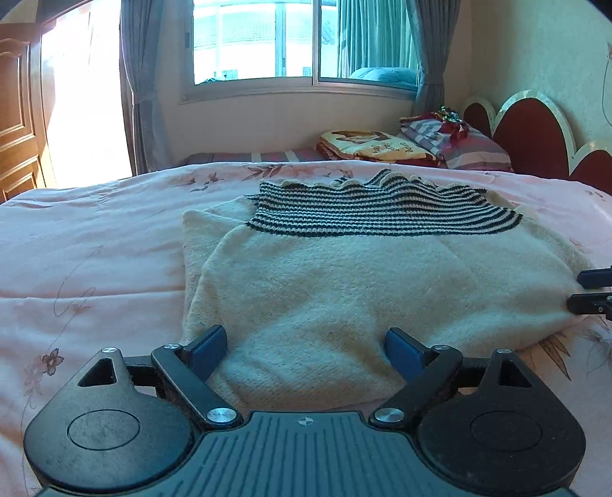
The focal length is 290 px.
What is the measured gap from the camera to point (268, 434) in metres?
0.058

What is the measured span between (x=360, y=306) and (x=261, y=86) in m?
1.837

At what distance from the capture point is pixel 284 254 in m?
0.219

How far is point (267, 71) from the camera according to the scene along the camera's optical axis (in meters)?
1.617

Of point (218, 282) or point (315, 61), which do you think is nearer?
point (218, 282)

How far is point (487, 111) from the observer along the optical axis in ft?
4.880

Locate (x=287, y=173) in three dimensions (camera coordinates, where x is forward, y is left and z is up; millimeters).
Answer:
(412, 29, 139)

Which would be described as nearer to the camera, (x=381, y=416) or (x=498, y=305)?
(x=381, y=416)

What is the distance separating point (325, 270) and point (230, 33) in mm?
2019

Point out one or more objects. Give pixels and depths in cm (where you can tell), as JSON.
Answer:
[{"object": "striped pillow", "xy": [474, 147], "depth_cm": 121.2}, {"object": "red scalloped headboard", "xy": [532, 134], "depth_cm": 116.7}, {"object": "black-and-white striped band", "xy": [383, 214]}, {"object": "cream fuzzy knitted sweater", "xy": [344, 291], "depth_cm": 18.8}]

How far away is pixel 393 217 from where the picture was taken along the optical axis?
0.282 meters

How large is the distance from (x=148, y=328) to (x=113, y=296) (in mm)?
57

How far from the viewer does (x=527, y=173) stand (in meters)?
1.272

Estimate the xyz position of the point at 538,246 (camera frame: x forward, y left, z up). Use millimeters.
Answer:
(248, -262, 23)

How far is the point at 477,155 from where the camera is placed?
120.4 centimetres

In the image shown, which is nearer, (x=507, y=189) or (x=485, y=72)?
(x=507, y=189)

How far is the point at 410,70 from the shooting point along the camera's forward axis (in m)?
1.867

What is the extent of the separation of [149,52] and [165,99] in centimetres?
35.7
